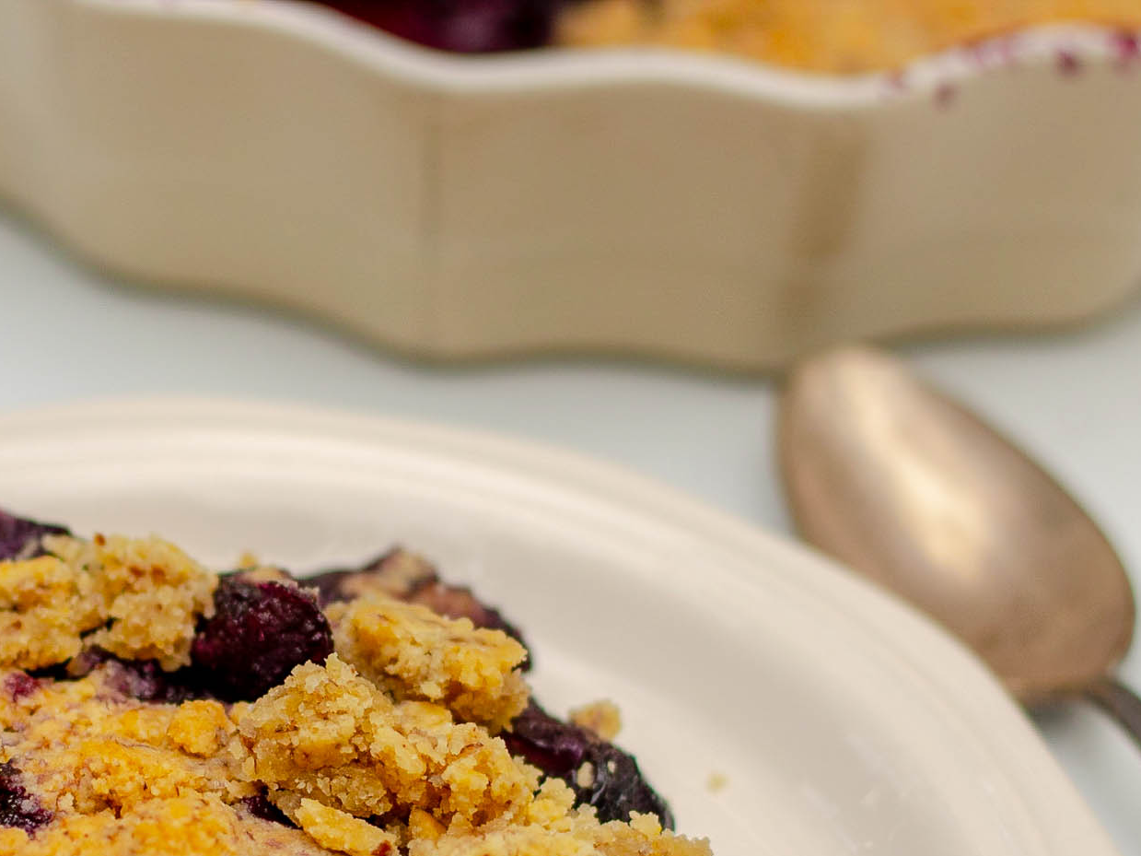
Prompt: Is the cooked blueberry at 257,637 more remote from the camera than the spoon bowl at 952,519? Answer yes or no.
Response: No

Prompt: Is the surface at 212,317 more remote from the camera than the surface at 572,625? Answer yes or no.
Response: Yes

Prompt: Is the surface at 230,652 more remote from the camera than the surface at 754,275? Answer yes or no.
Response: No

